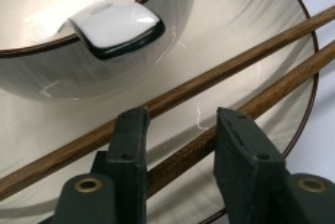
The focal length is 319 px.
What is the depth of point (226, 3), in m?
0.176
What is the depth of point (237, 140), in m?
0.080
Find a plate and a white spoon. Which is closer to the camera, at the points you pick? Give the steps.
Plate: at (249, 22), depth ~ 16.6 cm
White spoon: at (113, 25), depth ~ 7.3 cm
Comparison: 7.3 < 16.6
Closer: white spoon
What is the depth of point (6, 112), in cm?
17.1
